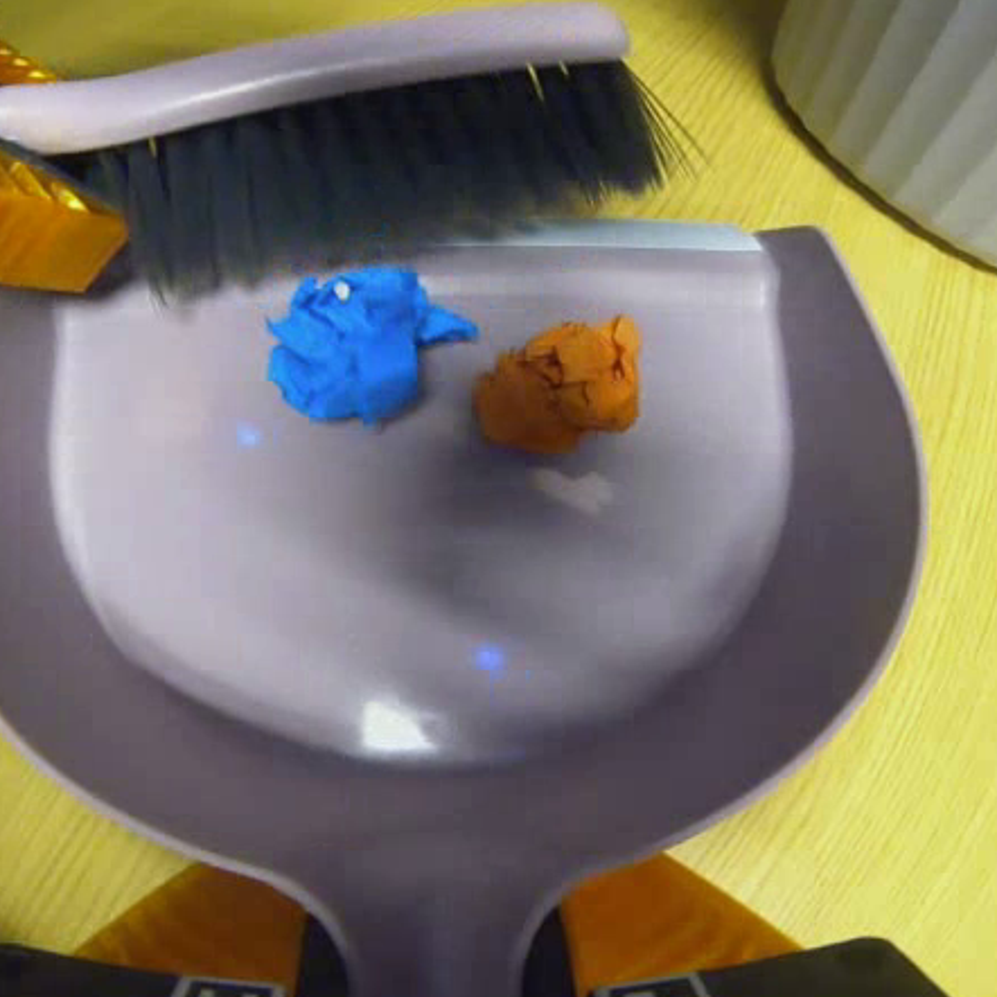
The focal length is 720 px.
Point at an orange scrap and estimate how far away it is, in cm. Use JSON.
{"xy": [553, 395], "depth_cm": 15.7}
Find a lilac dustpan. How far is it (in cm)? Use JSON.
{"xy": [411, 659], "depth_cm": 15.3}
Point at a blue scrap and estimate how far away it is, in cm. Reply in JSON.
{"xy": [353, 332], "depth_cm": 16.4}
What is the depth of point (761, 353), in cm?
16.7
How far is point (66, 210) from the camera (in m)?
0.13
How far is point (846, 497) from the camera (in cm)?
14.0
